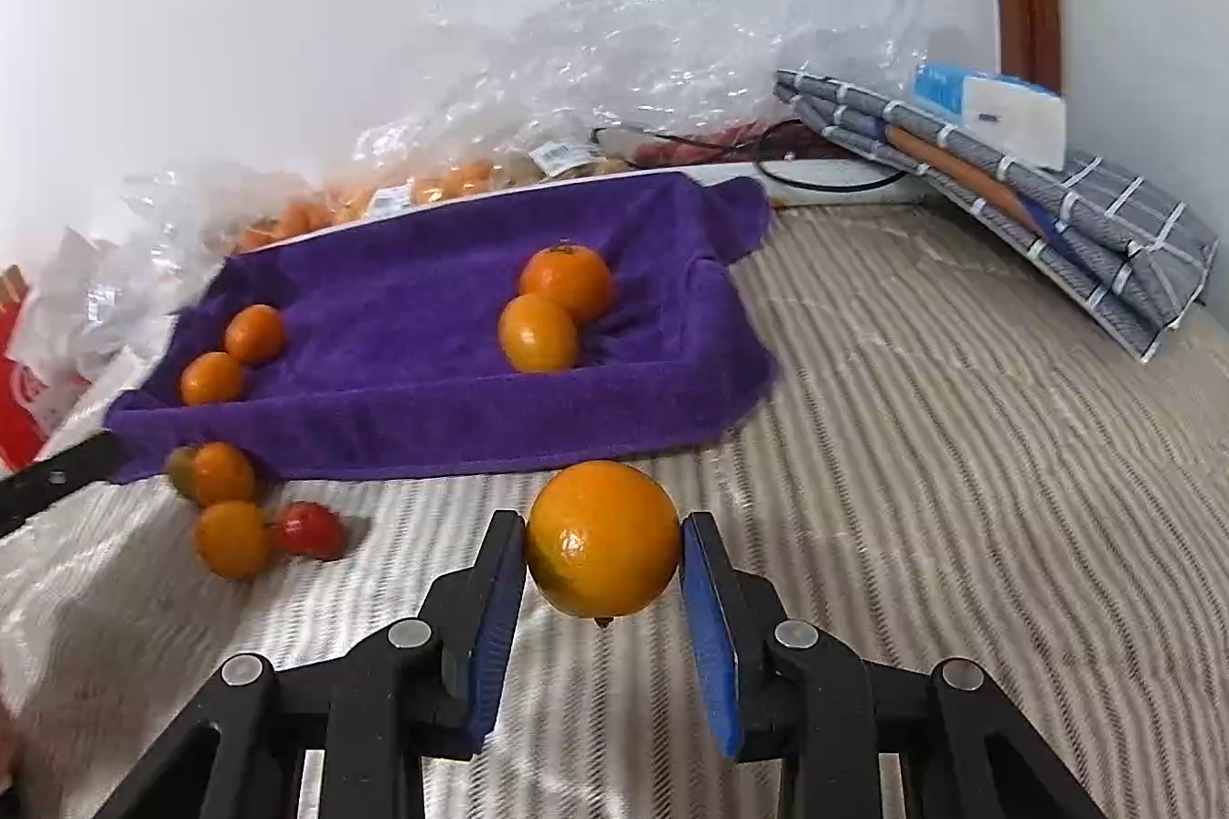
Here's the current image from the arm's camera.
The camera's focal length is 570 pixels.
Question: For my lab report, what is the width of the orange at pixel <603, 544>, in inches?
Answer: 1.2

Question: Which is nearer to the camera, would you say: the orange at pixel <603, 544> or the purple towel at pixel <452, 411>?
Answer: orange

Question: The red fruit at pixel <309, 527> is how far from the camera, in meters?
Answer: 0.182

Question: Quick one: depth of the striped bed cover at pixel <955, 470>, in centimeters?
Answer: 17.0

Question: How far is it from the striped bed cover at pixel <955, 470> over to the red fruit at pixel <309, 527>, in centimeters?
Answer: 23.3

